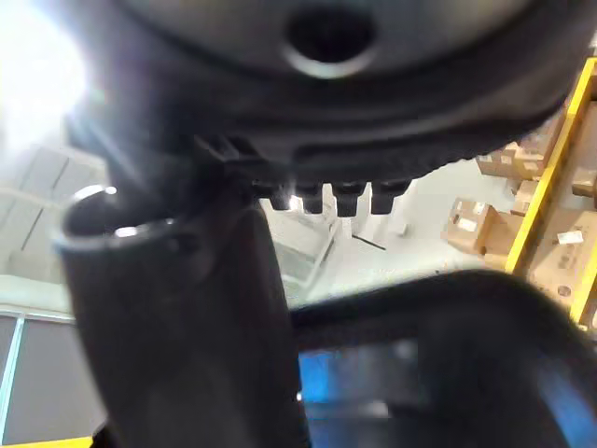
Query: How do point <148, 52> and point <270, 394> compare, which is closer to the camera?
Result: point <148, 52>
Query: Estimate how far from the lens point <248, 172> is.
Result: about 6 centimeters
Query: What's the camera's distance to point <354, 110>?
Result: about 5 centimeters
